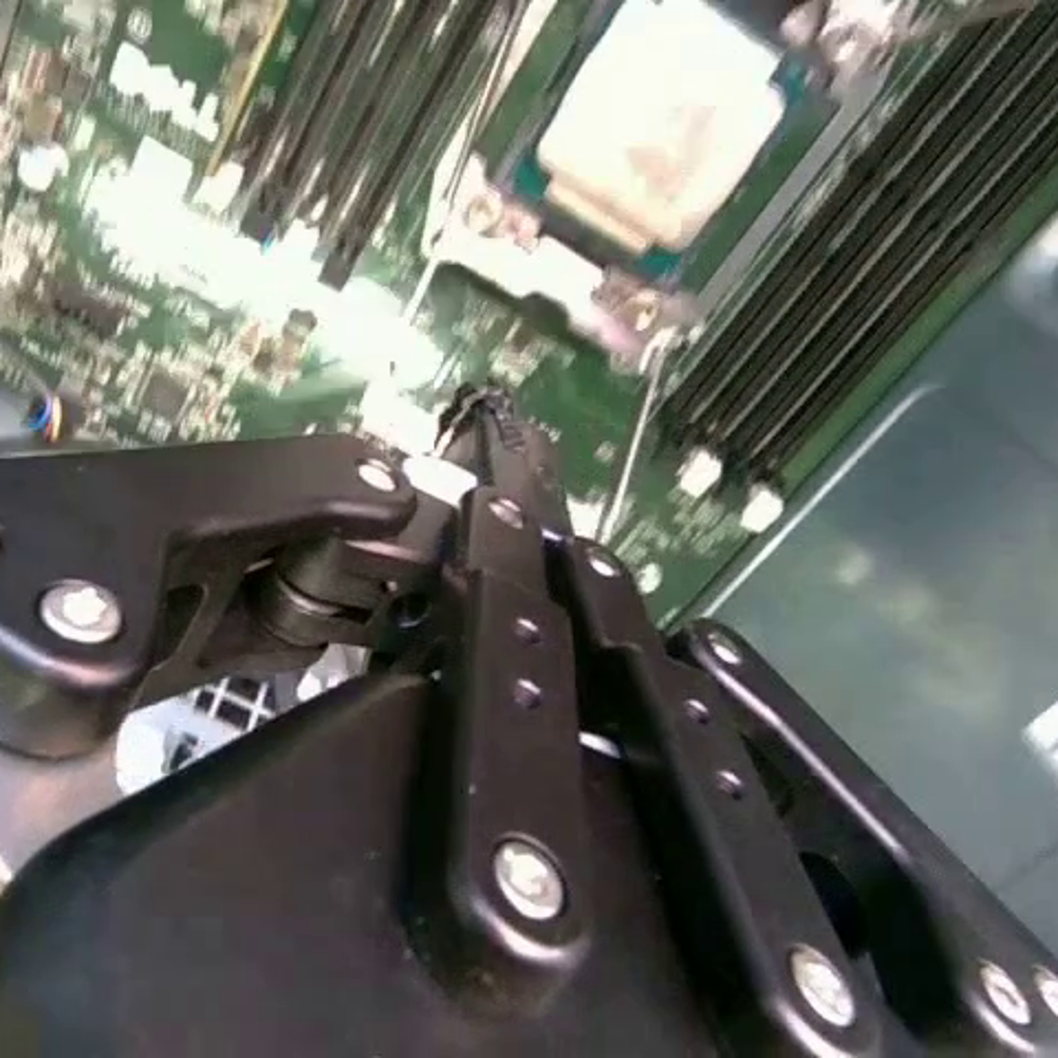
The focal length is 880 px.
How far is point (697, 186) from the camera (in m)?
0.198
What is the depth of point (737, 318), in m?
0.219
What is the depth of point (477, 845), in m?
0.064
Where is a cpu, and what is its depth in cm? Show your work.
Pixel: (666, 113)
Opposite edges: (579, 70), (741, 178)
Apparent span = sqrt((741 - 579)^2 + (178 - 70)^2) = 195 px
True span: about 4.4 cm
Distance from the camera = focal length * true span / apparent span = 880 * 4.4 / 195 = 19.9 cm
